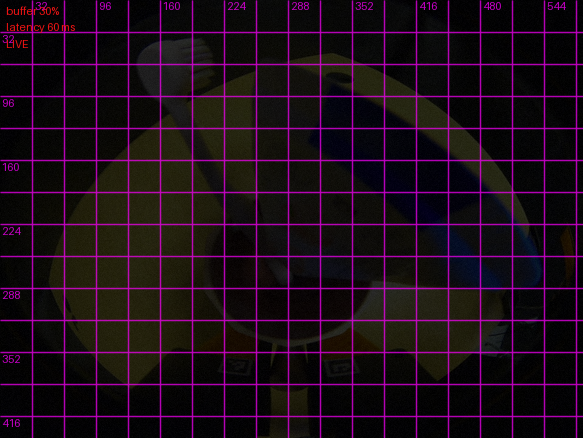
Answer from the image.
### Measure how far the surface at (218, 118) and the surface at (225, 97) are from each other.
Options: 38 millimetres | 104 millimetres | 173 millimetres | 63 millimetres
63 millimetres

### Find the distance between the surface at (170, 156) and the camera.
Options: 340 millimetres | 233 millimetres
233 millimetres

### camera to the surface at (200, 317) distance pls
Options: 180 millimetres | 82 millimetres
180 millimetres

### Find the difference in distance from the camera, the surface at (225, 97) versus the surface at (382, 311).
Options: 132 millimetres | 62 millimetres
62 millimetres

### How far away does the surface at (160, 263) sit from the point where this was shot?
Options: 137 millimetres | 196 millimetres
196 millimetres

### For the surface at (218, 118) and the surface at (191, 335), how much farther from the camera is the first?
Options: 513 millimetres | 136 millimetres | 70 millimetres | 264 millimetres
70 millimetres

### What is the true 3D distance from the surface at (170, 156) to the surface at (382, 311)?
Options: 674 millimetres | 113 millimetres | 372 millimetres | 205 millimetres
372 millimetres

